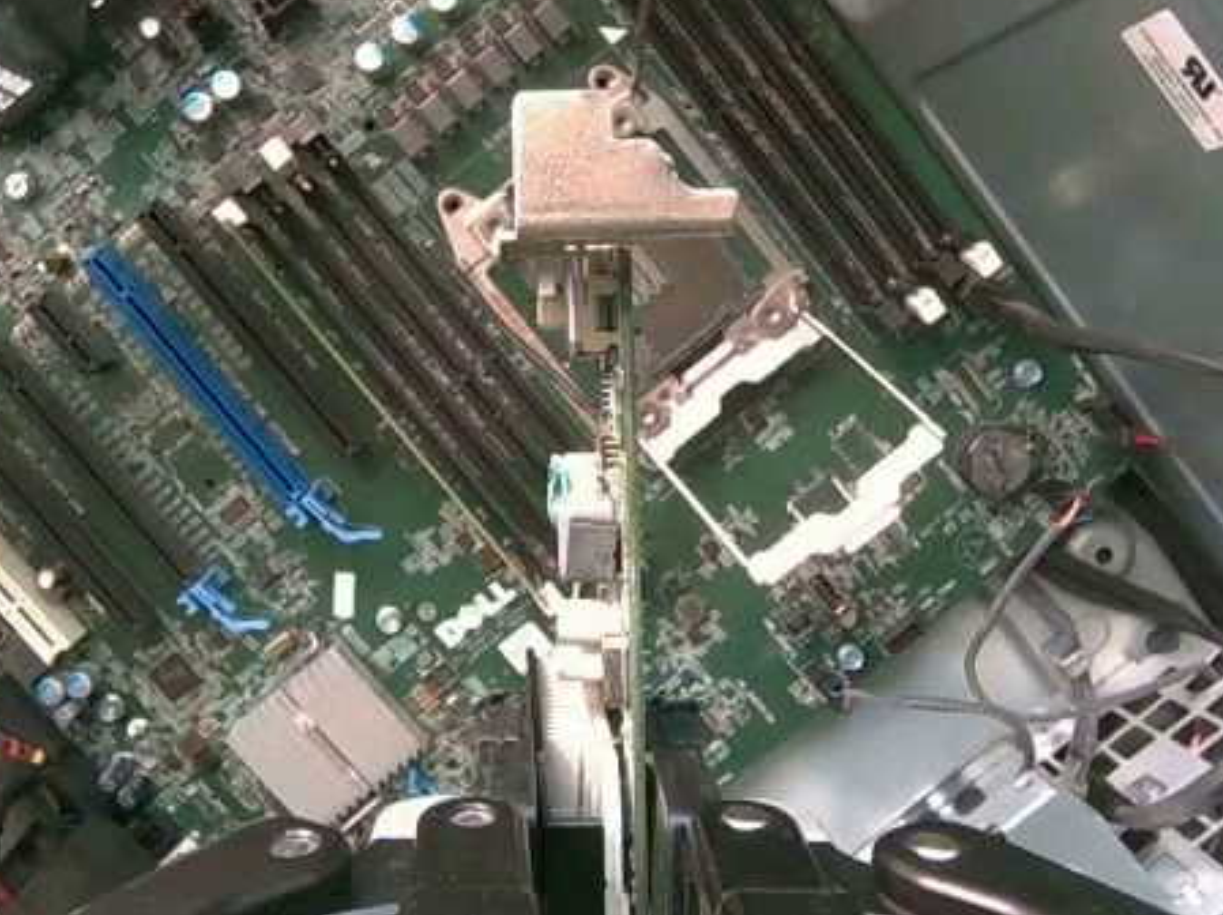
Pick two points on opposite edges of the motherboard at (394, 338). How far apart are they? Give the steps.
Actual size: about 28.8 cm
Opposite edges: (129, 1), (737, 773)
Size in the image = sqrt((737 - 129)^2 + (773 - 1)^2) = 983 px
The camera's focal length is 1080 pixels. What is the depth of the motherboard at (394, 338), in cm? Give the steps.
Distance = focal length * actual size / size in the image = 1080 * 28.8 / 983 = 31.6 cm
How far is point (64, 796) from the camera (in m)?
0.293
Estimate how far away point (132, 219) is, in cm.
30.7
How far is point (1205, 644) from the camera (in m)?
0.337
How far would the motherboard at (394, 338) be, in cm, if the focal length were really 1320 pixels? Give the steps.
Distance = focal length * actual size / size in the image = 1320 * 28.8 / 983 = 38.7 cm
